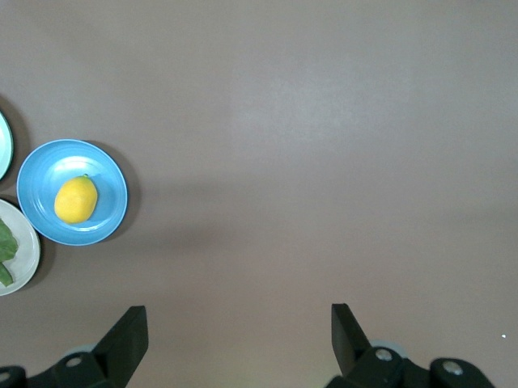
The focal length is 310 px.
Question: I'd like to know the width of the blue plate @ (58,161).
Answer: 20 cm

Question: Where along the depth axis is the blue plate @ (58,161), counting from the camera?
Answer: 58 cm

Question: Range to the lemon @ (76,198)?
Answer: 54 cm

